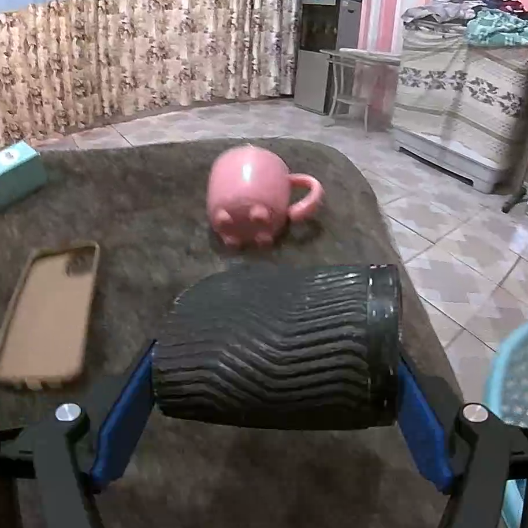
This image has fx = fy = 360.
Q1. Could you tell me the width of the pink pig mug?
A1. About 8.7 centimeters.

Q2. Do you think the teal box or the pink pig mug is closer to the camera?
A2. The pink pig mug.

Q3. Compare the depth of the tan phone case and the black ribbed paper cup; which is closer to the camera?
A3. The black ribbed paper cup.

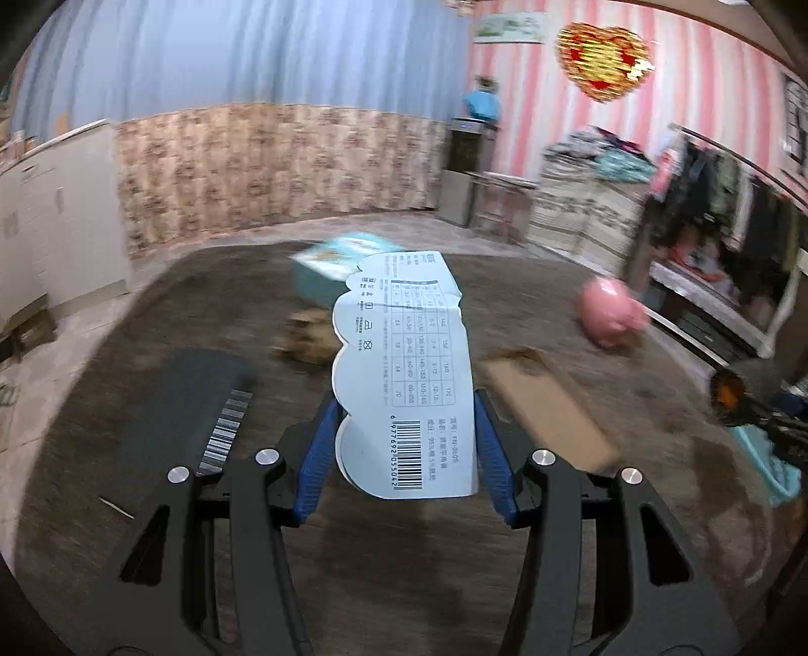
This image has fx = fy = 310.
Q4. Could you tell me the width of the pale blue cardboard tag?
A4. About 5.2 centimeters.

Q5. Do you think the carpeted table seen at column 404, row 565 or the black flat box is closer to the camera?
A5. The carpeted table.

